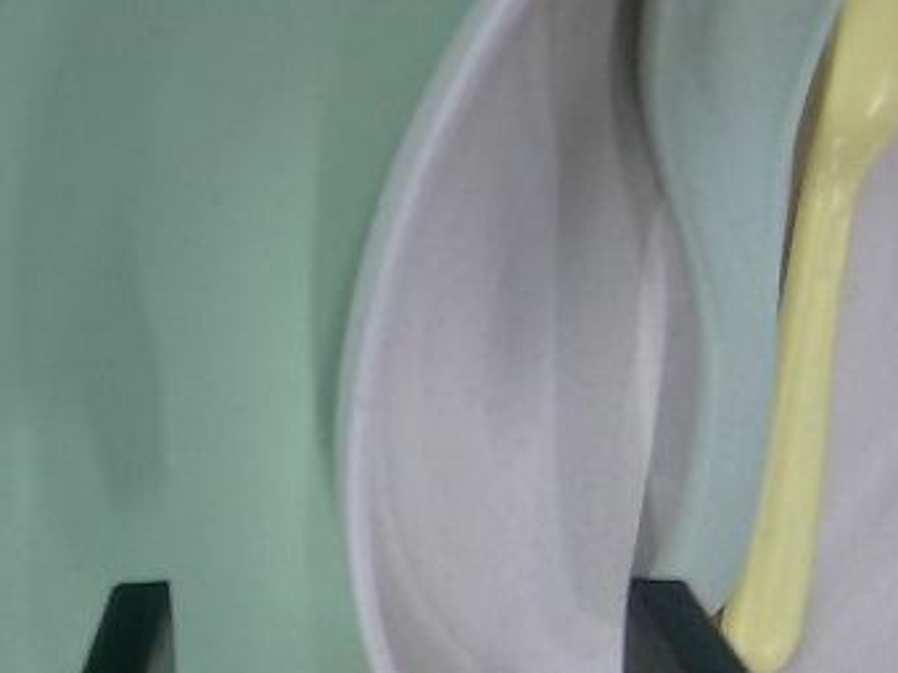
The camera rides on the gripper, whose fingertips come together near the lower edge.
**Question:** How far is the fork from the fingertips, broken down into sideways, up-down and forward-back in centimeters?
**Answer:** 7.7 to the right, 7.6 up and 5.5 forward

